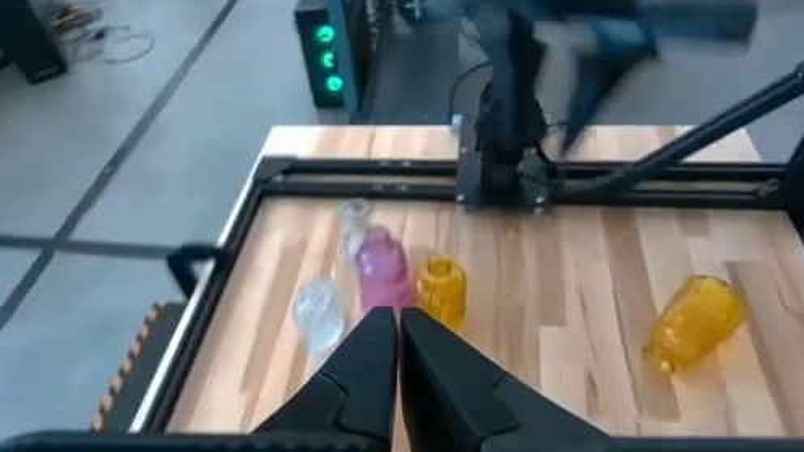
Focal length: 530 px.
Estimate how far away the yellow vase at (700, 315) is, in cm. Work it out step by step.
True span ~ 11.0 cm
Opposite edges: (654, 363), (730, 286)
Apparent span = sqrt((730 - 654)**2 + (363 - 286)**2) = 108 px
Depth = focal length * true span / apparent span = 530 * 11.0 / 108 = 54.0 cm
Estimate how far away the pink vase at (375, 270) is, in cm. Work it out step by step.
True span ~ 5.8 cm
Opposite edges: (357, 273), (406, 266)
Apparent span = sqrt((406 - 357)**2 + (273 - 266)**2) = 49 px
Depth = focal length * true span / apparent span = 530 * 5.8 / 49 = 62.7 cm
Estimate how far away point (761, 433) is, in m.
0.500
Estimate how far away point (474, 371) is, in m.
0.075
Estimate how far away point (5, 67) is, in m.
3.509
